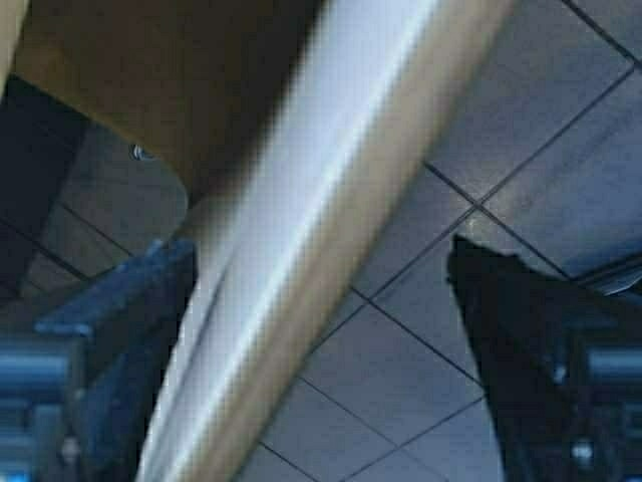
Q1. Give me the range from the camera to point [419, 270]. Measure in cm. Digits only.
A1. 103.8

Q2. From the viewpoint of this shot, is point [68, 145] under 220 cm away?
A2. Yes.

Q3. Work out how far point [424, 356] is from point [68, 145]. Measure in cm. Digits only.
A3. 69.7

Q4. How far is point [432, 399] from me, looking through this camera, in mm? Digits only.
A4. 1215

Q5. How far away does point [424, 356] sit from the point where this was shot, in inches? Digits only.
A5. 45.5

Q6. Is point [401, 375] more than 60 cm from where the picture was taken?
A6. Yes.

